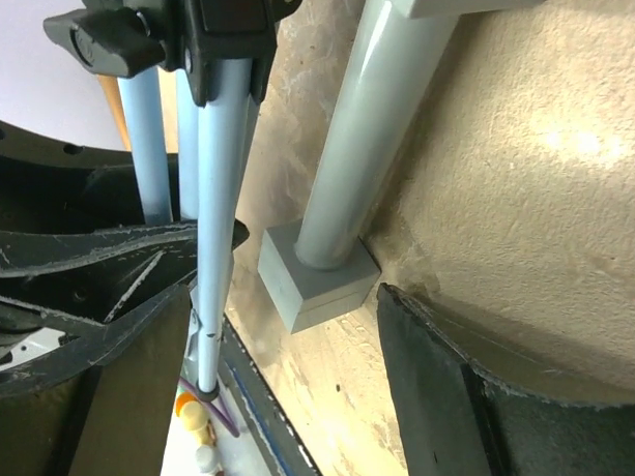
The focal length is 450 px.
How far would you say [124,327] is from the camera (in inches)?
4.04

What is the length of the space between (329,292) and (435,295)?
0.112 ft

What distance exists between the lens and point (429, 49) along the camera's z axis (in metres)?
0.091

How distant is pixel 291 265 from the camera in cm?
15.3

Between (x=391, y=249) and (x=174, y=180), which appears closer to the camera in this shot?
(x=391, y=249)

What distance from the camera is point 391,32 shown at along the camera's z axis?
89 millimetres

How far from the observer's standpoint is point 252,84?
0.357ft

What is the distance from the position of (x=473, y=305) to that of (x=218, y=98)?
8.6cm

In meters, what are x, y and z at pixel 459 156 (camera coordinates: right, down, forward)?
(0.035, -0.020, 0.115)

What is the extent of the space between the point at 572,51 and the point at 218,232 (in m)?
0.113

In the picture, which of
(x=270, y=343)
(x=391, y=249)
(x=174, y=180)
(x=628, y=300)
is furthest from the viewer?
(x=270, y=343)

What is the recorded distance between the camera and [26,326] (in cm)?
21.7

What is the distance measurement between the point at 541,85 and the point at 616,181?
2.3 cm

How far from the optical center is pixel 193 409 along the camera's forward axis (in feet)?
2.484

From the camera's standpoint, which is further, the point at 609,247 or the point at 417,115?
the point at 417,115

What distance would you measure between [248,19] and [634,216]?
82 millimetres

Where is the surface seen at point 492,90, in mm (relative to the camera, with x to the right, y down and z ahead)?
(38, -32, 101)

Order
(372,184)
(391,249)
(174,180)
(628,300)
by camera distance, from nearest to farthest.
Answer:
1. (628,300)
2. (372,184)
3. (391,249)
4. (174,180)

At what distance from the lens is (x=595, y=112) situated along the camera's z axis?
0.084 metres

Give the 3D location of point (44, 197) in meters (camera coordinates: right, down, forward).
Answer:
(-0.131, -0.020, 0.205)

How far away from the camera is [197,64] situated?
0.316 feet

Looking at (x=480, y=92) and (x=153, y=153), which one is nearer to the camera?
(x=480, y=92)

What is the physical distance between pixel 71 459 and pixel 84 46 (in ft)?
0.275
